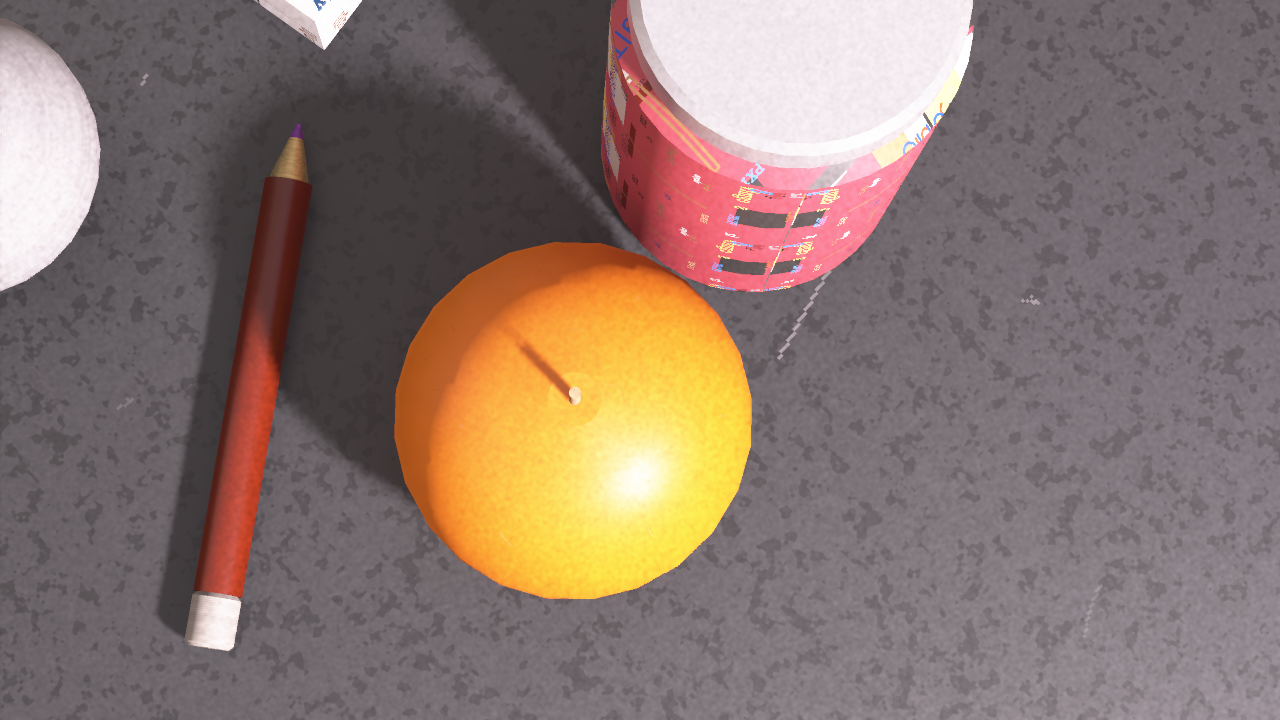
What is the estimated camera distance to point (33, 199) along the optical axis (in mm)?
613

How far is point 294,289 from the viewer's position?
2.162ft

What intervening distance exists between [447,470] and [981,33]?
183 mm

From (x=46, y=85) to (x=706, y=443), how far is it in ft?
0.55

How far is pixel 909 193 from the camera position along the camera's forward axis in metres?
0.67

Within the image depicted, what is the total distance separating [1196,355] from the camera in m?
0.67

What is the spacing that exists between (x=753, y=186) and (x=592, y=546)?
0.313 ft

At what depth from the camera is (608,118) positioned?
611mm

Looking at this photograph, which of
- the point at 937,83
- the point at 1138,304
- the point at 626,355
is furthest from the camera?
the point at 1138,304

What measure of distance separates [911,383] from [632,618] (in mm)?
88

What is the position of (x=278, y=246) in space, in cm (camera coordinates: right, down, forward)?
(-8.6, -2.7, 65.5)

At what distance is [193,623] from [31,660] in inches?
1.62

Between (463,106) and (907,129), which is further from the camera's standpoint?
(463,106)

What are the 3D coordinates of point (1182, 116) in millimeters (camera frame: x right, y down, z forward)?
(133, -60, 678)

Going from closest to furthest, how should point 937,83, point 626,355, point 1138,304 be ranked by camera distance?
point 937,83, point 626,355, point 1138,304

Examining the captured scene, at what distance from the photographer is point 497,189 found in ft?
2.20

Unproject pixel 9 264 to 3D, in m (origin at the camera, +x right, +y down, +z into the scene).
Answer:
(-0.141, -0.021, 0.620)

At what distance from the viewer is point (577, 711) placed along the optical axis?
0.65 m

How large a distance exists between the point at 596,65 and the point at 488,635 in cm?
14.1

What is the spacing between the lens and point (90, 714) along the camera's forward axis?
649mm

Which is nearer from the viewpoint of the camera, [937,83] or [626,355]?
[937,83]

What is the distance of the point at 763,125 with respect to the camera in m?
0.53

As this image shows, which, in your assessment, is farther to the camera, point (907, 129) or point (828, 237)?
point (828, 237)
